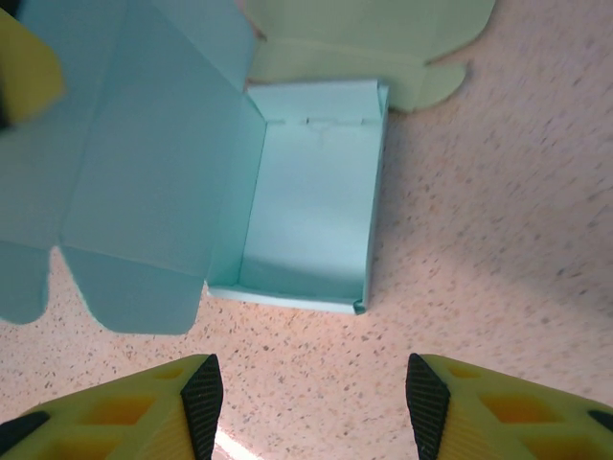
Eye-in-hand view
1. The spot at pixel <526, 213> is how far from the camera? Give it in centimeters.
24.4 cm
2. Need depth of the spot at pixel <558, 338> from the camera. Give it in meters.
0.222 m
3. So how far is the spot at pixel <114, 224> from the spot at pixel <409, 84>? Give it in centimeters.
22.5 cm
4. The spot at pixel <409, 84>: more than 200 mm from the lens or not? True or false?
true
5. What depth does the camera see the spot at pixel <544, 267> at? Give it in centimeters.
23.4 cm
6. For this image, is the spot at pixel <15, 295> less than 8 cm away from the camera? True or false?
false
